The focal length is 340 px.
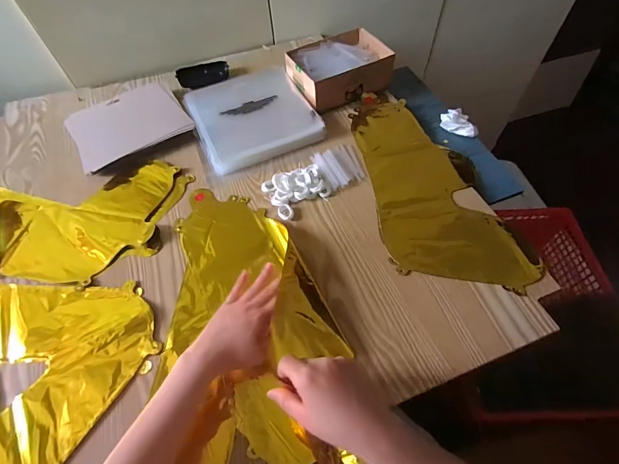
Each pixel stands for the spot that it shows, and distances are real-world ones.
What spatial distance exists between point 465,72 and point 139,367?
5.053 feet

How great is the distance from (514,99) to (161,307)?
149.6 cm

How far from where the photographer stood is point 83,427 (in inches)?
15.43

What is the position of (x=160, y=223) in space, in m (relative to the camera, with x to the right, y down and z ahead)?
(-0.240, -0.013, 0.542)

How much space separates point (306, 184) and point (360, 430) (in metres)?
0.363

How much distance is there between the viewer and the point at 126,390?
0.415m

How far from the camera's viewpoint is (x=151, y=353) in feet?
1.424

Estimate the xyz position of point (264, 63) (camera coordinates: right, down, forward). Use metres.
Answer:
(-0.109, -0.405, 0.809)

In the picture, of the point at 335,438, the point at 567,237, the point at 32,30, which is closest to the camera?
the point at 335,438

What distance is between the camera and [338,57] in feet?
2.218

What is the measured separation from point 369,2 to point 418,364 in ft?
2.962

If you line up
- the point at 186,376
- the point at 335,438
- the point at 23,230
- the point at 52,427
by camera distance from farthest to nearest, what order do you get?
the point at 23,230
the point at 52,427
the point at 186,376
the point at 335,438

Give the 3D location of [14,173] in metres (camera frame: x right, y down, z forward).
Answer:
(-0.543, -0.108, 0.623)

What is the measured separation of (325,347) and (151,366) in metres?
0.224

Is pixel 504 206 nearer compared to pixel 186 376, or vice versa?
pixel 186 376

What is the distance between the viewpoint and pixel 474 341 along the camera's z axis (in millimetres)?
428

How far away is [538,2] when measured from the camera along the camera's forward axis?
1.139 meters

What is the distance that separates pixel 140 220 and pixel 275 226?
0.223 m

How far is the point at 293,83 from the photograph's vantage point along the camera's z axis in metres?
0.687

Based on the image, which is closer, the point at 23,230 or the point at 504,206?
the point at 23,230

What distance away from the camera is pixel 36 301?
476mm

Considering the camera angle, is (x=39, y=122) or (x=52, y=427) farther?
(x=39, y=122)

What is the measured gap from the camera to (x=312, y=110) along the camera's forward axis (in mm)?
644
